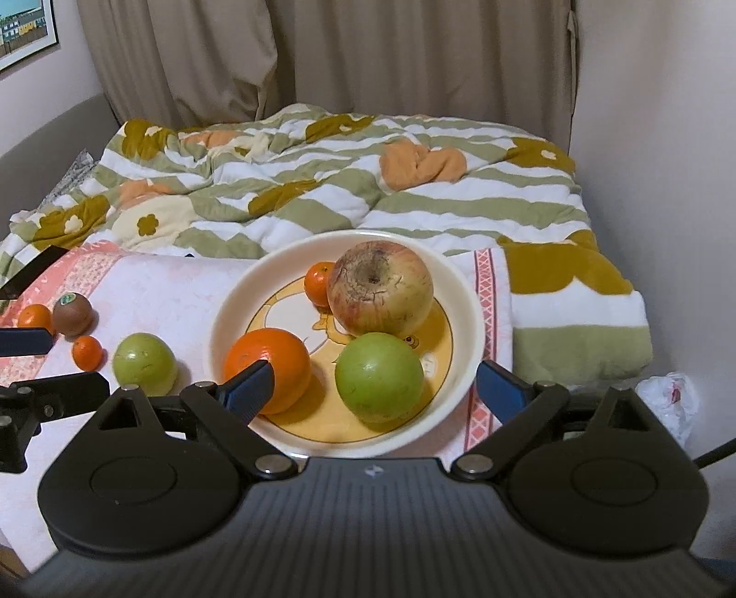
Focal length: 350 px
1. I'd like the distance from the camera to the green apple at pixel [379, 374]. Report lengths in cm. Reply in plain English.
Approximately 18.3 cm.
2. Tell me the distance from the viewpoint to the blotchy apple at pixel [379, 285]. Report lengths in cm. Reply in plain English.
It's 21.6 cm away.
3. Any idea how wide the green apple at pixel [379, 374] is in cm? Reply in plain English.
I'd estimate 5.0 cm.
